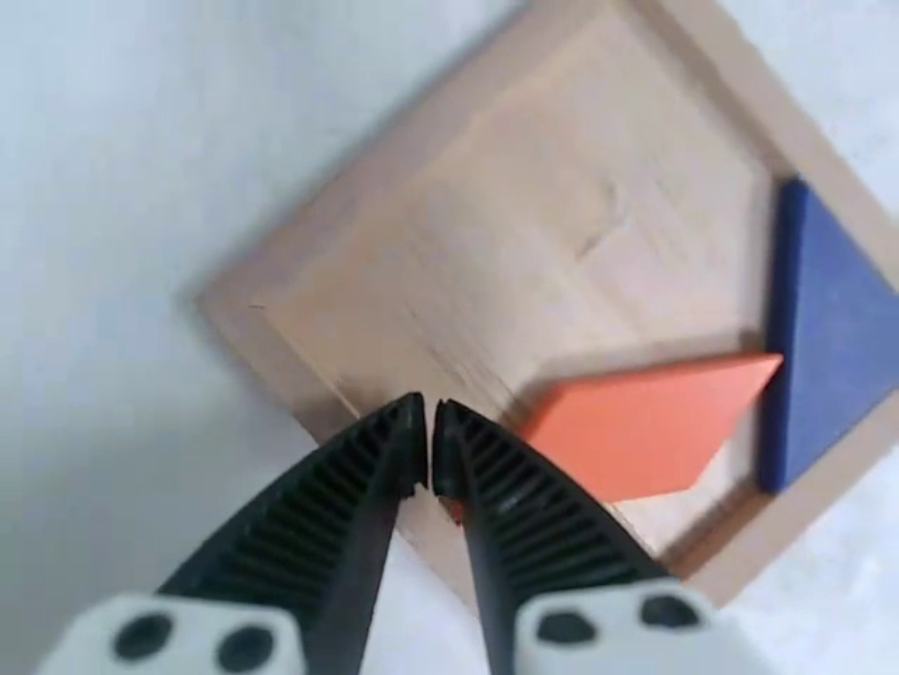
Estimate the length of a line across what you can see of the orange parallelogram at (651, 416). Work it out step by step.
Actual size: about 2.8 cm
Edge pixels: (644, 368), (664, 494)
Size in the image = sqrt((664 - 644)^2 + (494 - 368)^2) = 128 px
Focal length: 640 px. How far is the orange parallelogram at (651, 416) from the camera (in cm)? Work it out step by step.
Depth = focal length * actual size / size in the image = 640 * 2.8 / 128 = 14.0 cm
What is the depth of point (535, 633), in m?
0.073
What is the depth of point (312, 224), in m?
0.141
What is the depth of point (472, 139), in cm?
14.6
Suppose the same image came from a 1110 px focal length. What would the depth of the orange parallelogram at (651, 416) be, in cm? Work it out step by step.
Depth = focal length * actual size / size in the image = 1110 * 2.8 / 128 = 24.3 cm
